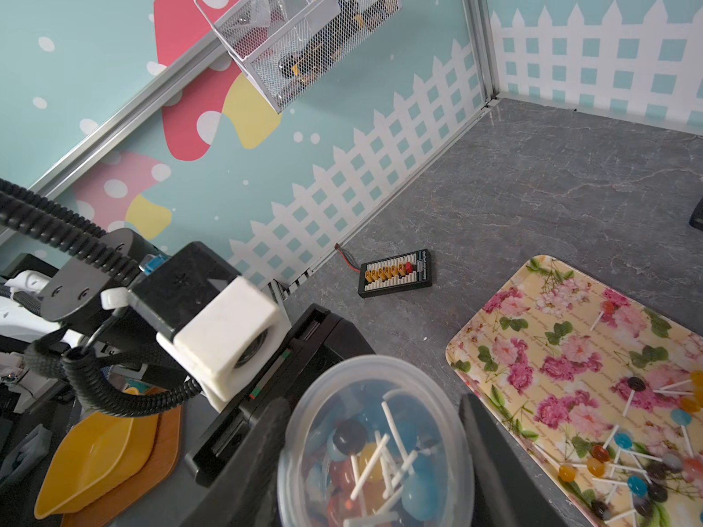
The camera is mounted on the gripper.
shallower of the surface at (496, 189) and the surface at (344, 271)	The surface at (496, 189)
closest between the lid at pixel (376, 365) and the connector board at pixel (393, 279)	The lid
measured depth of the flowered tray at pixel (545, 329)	388 mm
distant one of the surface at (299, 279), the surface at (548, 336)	The surface at (299, 279)
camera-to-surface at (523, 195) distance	519 mm
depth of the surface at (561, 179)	495 mm
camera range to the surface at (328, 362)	173 mm
